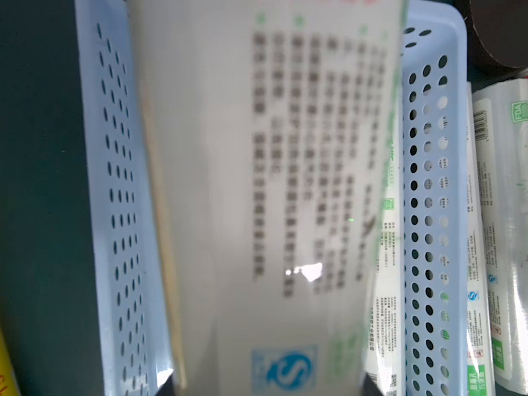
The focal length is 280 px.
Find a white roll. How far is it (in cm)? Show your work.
Location: (501, 113)
Opposite edges: (499, 83), (521, 393)
Apparent size = √((521 − 499)² + (393 − 83)²) = 311 px
Real size ≈ 29.7 cm
Depth = focal length × real size / apparent size = 280 × 29.7 / 311 = 26.7 cm
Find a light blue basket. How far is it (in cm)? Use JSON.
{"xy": [435, 35], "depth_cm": 21.2}
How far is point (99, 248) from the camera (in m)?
0.157
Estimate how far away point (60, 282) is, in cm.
22.0
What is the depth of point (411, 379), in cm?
26.4
